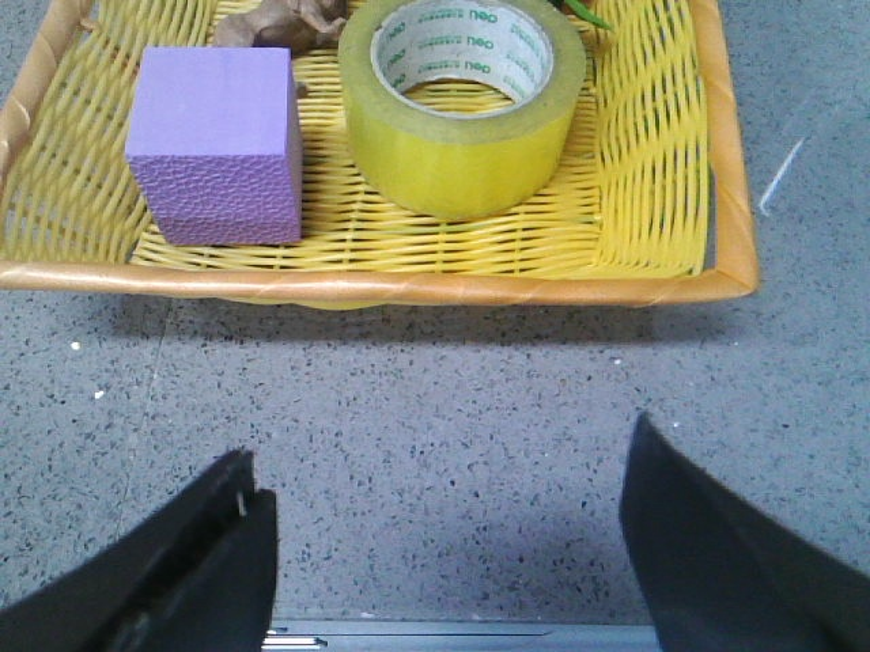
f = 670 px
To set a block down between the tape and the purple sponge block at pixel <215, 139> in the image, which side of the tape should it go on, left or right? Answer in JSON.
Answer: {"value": "left"}
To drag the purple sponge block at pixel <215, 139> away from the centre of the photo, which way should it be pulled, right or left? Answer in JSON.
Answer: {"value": "left"}
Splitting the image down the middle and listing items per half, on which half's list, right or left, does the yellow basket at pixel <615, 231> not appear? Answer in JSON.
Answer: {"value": "left"}
